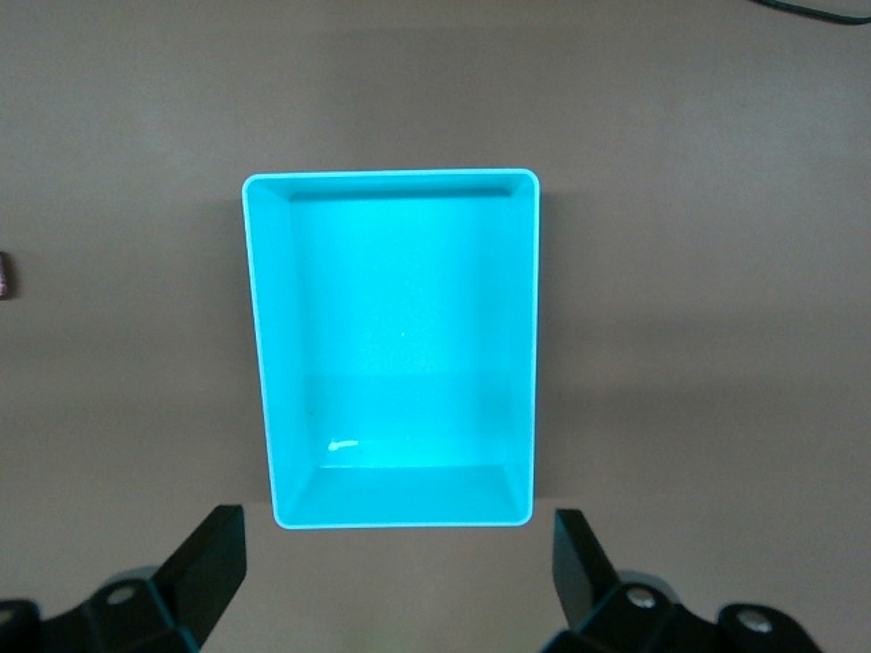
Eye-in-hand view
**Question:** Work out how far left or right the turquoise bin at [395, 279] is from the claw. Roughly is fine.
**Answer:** 3cm left

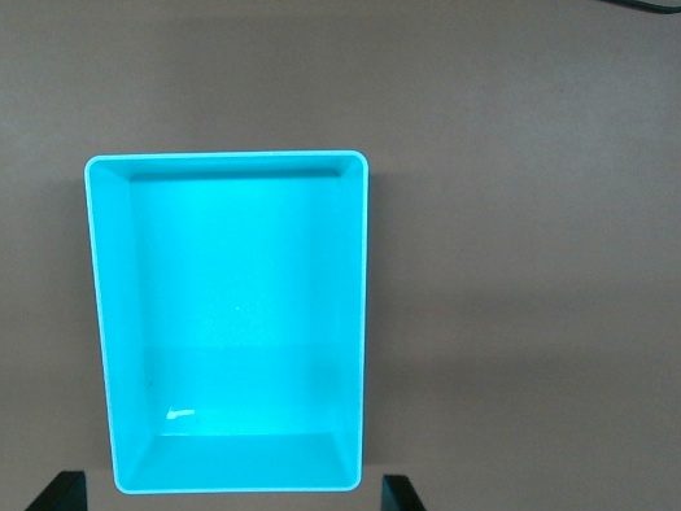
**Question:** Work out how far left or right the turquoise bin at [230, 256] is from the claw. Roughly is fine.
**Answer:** 3cm left

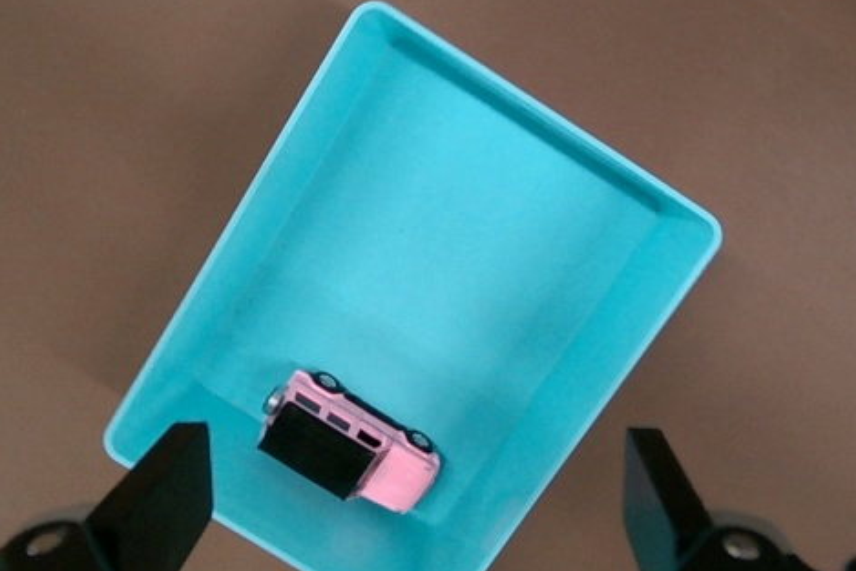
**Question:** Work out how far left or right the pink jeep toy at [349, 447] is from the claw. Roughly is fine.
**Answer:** 7cm left

